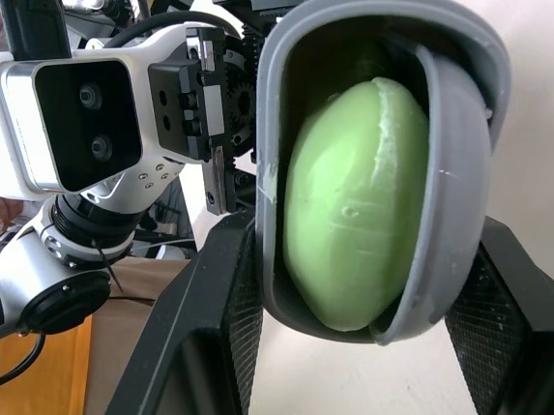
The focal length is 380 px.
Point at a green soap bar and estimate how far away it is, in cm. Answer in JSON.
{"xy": [355, 187], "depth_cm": 5.7}
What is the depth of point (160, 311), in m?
0.06
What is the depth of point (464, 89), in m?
0.06
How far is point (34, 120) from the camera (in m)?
0.11
